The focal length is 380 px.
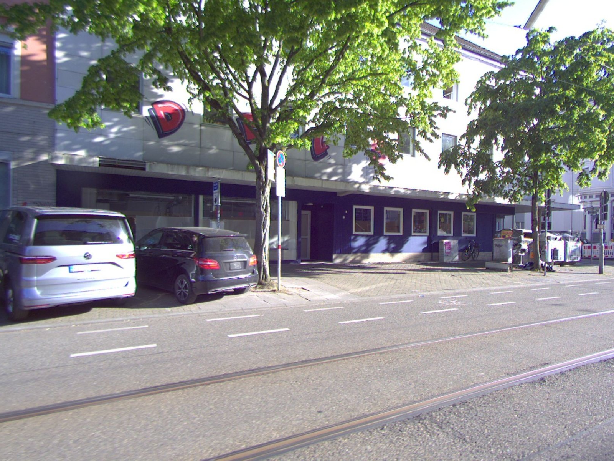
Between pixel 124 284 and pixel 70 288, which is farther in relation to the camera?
pixel 124 284

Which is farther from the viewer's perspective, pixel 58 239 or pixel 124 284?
pixel 124 284

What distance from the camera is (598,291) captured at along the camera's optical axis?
9663 mm

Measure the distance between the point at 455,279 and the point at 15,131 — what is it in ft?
46.7

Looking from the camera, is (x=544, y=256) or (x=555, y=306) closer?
(x=555, y=306)

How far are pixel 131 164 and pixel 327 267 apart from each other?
717 cm

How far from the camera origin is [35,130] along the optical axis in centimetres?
1201

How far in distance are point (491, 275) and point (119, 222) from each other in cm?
1191

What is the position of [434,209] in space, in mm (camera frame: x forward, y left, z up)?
(19893, -6834, 1071)

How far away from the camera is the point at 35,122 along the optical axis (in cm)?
1204

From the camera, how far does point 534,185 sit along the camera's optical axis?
16441 mm

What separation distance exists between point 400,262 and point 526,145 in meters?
6.77

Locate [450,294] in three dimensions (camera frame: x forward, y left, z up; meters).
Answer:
(9.10, -3.52, -1.52)

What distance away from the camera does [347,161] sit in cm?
1721

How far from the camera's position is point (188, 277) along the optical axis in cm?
815

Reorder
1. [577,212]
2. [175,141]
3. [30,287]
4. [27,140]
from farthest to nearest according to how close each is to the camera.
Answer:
[577,212]
[175,141]
[27,140]
[30,287]

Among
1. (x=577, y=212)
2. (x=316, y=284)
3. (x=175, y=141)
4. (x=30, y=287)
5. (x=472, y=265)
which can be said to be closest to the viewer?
(x=30, y=287)

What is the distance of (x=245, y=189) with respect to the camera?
1505 cm

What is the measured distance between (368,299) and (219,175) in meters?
7.88

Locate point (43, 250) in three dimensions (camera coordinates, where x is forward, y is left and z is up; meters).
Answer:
(6.44, 4.32, -0.32)

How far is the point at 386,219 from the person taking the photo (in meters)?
20.1

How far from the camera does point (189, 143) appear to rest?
14025mm

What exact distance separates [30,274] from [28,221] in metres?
0.84
